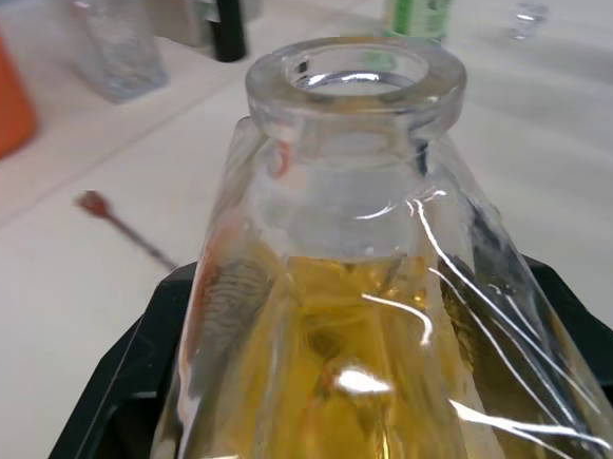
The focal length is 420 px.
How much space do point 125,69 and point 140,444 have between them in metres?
0.364

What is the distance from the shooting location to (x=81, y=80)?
39.6cm

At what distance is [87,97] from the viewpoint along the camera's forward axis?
0.378 m

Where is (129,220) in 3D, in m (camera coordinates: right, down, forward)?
(-0.115, -0.006, 0.269)

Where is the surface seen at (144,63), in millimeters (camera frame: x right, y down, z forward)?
(-143, -145, 358)

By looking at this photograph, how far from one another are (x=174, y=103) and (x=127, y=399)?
0.352 metres

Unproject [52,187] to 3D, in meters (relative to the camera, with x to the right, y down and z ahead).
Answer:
(-0.184, -0.031, 0.297)

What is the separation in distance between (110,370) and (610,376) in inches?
2.65

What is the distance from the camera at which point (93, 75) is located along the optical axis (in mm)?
364

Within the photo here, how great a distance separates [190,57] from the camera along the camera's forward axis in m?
0.420

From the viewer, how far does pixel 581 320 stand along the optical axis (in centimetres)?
6.1

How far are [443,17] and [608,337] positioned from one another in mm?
398

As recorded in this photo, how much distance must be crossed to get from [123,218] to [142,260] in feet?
0.137

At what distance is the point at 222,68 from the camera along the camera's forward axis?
1.326 ft

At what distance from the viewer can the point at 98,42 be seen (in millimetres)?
327

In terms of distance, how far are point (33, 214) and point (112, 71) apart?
0.468 feet

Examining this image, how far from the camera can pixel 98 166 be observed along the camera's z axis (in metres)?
0.310

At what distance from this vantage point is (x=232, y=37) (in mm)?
392
